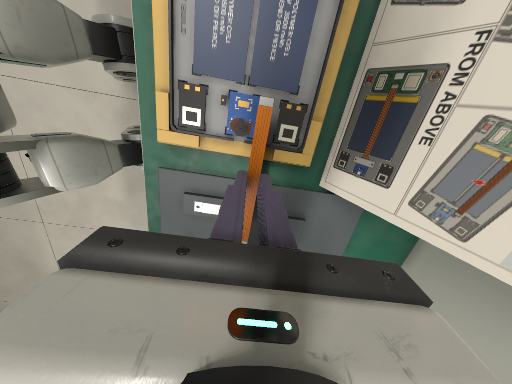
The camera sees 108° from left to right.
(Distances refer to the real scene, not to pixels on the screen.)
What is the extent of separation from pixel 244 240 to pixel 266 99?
0.541 ft

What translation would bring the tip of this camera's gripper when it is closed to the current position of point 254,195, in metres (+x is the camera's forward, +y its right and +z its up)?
(0.005, 0.002, -0.015)

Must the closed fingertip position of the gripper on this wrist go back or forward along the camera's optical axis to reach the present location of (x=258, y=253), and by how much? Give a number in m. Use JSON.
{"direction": "back", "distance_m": 0.133}

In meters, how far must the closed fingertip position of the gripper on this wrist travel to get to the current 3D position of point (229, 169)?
0.057

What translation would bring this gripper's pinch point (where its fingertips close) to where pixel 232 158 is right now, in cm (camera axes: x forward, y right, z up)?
(3.7, -2.7, 3.3)

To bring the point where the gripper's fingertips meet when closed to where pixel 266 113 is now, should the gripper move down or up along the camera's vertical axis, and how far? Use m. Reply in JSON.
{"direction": "up", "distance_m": 0.064}

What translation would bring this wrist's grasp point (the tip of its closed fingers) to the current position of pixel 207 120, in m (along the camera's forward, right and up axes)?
(0.003, -0.051, 0.071)

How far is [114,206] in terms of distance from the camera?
1116mm

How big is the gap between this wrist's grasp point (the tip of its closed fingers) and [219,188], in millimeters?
68

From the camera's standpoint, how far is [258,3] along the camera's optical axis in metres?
0.171

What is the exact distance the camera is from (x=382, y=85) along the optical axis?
18.4cm

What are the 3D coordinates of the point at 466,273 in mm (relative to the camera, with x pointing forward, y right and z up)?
(246, 279, -108)

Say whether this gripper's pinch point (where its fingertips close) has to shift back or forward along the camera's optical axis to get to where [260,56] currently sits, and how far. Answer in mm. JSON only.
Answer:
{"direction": "back", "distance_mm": 23}

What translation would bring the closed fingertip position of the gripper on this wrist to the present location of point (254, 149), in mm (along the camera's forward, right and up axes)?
(-17, 2, 33)

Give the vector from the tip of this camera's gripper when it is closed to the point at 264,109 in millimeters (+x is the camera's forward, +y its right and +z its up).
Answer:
(-32, 12, 67)

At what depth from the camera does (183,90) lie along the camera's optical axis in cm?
19.5

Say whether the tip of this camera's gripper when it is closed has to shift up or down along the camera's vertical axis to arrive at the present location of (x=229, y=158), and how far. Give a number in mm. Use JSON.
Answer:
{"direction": "up", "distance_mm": 33}

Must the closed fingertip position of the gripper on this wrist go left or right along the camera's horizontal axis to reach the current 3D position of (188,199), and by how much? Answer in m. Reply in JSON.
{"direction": "left", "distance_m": 0.088}
